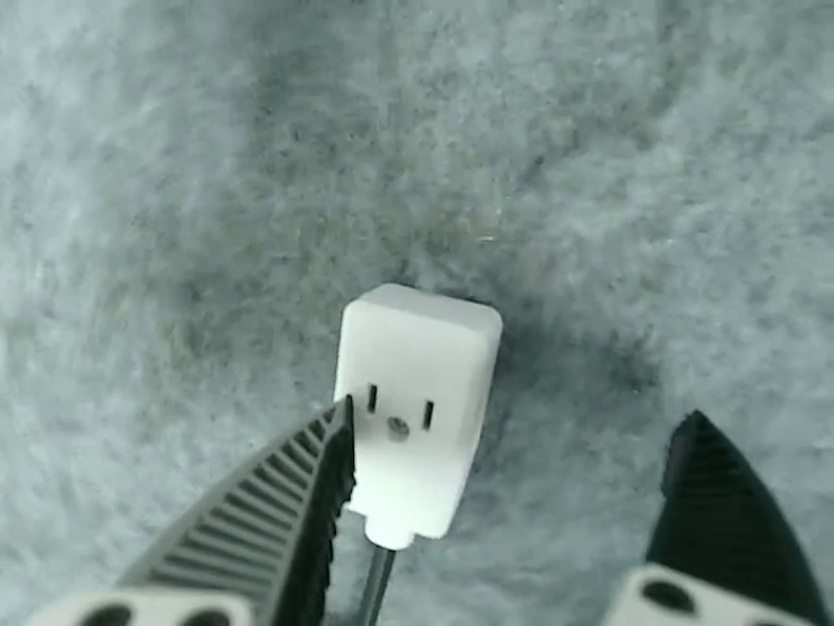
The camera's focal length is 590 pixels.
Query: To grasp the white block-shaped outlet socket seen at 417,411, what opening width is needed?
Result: Maybe 0.028 meters.
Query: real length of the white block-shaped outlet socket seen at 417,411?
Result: Around 0.060 meters, longest side.
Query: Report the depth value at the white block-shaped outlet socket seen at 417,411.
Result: Somewhere near 0.126 meters.
